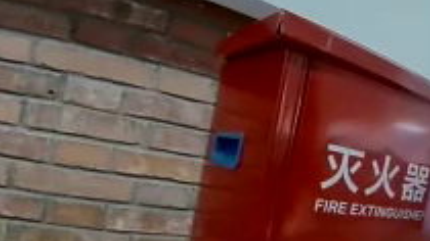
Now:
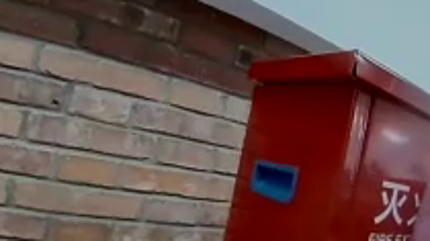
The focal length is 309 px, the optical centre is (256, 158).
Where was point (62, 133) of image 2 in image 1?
[57, 120]
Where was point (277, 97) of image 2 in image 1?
[234, 70]
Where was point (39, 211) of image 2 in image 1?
[37, 192]
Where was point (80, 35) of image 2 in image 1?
[73, 29]
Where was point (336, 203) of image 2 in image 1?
[271, 165]
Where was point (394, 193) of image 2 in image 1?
[344, 157]
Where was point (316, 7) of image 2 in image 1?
out of view
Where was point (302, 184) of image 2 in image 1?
[245, 150]
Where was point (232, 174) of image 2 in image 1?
hidden
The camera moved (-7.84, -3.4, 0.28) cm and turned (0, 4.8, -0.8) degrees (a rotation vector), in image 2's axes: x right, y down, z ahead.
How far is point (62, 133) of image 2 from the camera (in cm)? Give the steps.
Same point in image 1: (57, 120)
Lens distortion: too large to triangulate
Depth ~ 48.9 cm
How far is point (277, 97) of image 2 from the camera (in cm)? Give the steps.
Same point in image 1: (234, 70)
Lens distortion: small
With the camera's turn undone = (234, 70) rotated by (0, -4.8, 0.8) degrees = (209, 69)
Parallax in x = 209 - 277 = -68 px
Pixels from centre = 209 - 256 = -47 px
Depth = (focal length * move right - pixels from centre * move ahead) / parallax = (309 * (-7.84) - (-47) * 0.28) / (-68) = (-2422.56 - (-13.16)) / (-68) = -2409.4 / (-68) = 35.4 cm
